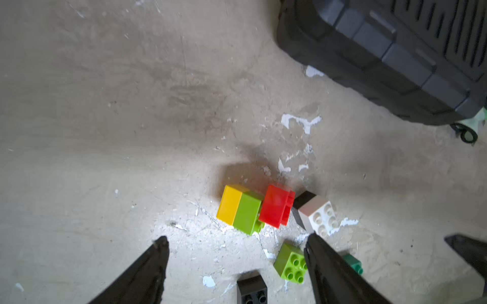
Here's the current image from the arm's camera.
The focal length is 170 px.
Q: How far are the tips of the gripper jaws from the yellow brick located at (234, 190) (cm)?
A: 7 cm
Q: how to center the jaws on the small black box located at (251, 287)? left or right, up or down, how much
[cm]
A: right by 1 cm / down by 13 cm
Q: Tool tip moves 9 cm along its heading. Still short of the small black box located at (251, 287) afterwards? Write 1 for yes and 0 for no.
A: 0
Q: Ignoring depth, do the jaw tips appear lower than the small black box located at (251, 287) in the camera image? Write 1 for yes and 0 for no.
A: 0
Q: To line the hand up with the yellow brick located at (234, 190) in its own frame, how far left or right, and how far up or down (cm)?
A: left by 1 cm / down by 2 cm
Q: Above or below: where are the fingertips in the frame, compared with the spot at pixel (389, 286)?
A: above
